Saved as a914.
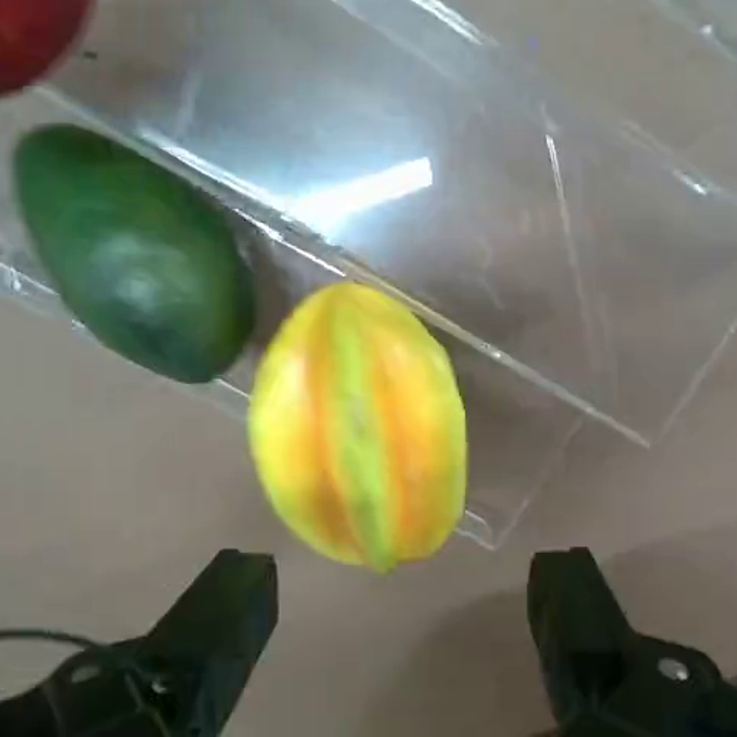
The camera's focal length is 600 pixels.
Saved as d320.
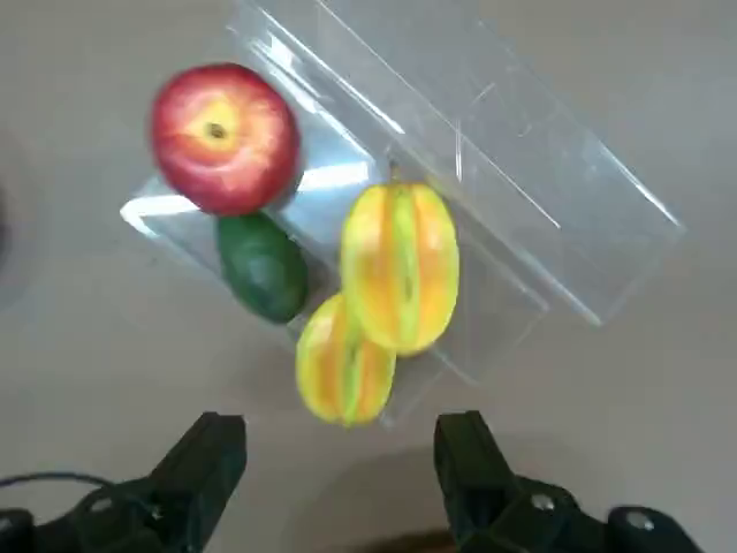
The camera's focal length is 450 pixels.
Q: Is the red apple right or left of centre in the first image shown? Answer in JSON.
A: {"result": "left"}
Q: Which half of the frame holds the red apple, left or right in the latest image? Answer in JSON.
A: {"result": "left"}
